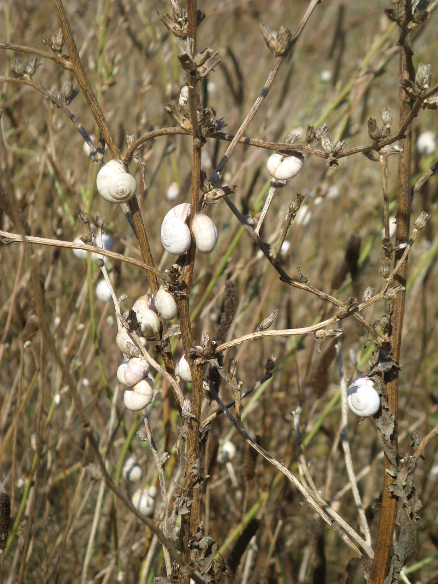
The z-distance from the camera to the cluster of snail shells at (183, 233) is 8.6 inches.
The white snail shell at (176, 230) is at a depth of 8.6 inches.
The camera is separated from the spot at (393, 351) by 10.2 inches.
The vector from the white snail shell at (176, 230) to the cluster of snail shells at (183, 233) has a length of 0.1 inches.
The camera depth at the spot at (395, 477) is 10.0 inches.
Looking through the camera, the spot at (202, 128) is about 8.4 inches away.
The spot at (378, 348) is at a depth of 10.1 inches.
